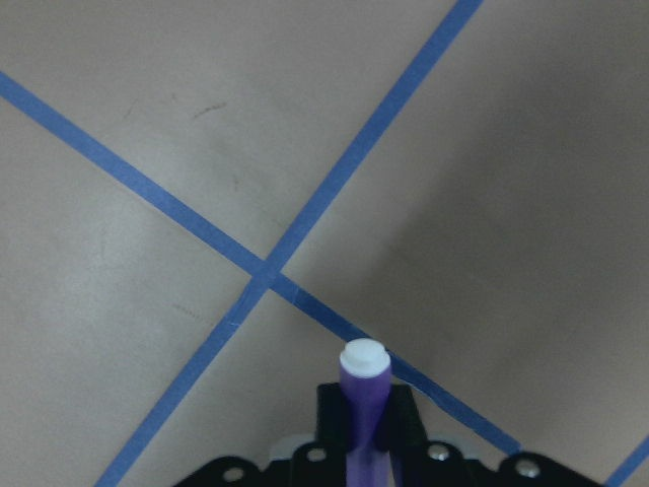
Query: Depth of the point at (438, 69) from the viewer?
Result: 22.8 centimeters
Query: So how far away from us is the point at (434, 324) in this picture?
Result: 25.2 centimeters
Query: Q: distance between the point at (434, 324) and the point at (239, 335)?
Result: 10.4 centimeters
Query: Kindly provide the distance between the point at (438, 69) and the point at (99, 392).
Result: 24.3 centimeters
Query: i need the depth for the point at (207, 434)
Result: 26.0 centimeters
